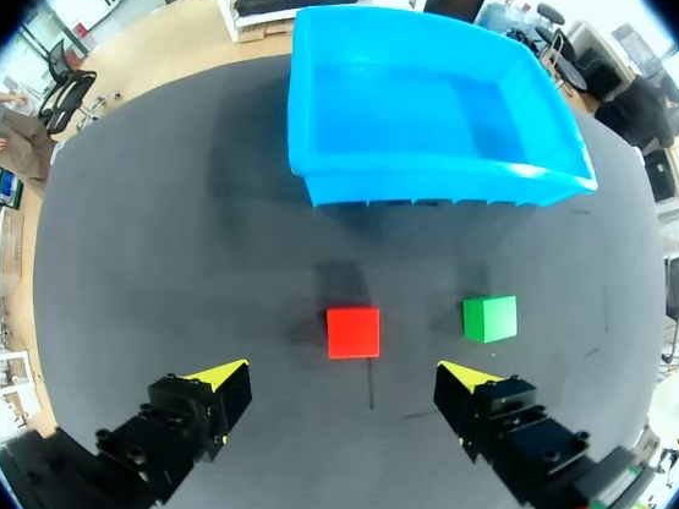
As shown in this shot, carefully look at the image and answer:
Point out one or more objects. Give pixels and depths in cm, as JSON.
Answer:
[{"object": "green cube", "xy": [488, 318], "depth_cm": 14.3}, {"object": "red cube", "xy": [354, 332], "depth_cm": 14.3}, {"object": "empty blue box", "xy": [428, 173], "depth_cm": 12.3}]

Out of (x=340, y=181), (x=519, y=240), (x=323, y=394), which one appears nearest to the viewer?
(x=340, y=181)

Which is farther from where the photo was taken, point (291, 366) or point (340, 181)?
point (291, 366)

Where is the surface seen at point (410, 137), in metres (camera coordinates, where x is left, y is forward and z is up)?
(-0.057, 0.189, 0.096)

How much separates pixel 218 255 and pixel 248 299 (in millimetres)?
40

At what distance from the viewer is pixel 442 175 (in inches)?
5.14

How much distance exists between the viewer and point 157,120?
0.639 feet

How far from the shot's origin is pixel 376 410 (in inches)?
6.29

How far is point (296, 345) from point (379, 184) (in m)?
0.118

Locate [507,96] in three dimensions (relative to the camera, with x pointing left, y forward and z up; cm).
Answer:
(-18.1, 19.7, 17.8)

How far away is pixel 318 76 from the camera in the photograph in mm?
192

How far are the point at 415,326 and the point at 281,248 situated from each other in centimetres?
10.8

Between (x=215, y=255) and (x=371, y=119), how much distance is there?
0.161 meters

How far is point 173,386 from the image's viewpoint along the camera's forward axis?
0.208 feet

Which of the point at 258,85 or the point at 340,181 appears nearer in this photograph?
the point at 340,181

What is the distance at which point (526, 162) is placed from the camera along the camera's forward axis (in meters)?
0.191

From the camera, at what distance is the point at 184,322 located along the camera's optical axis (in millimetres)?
165

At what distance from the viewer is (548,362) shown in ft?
0.545
